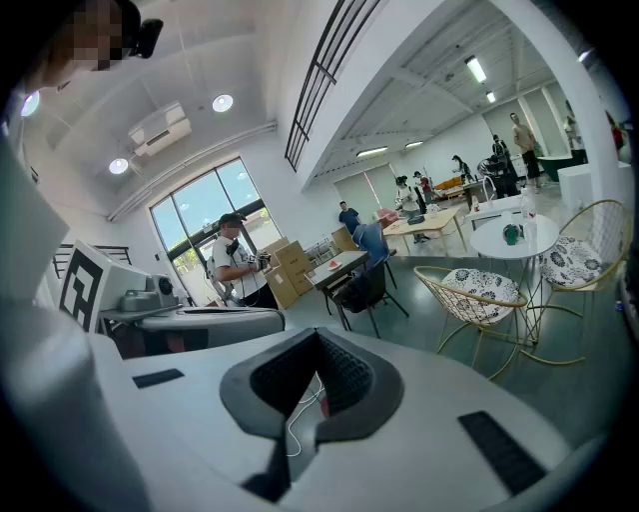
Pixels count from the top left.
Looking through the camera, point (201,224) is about 397.6 cm away.
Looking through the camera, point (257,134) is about 383.9 cm away.
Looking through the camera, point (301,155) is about 381.8 cm away.
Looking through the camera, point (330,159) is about 396.7 cm away.
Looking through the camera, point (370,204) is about 554.1 cm away.
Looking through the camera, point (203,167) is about 360.0 cm away.
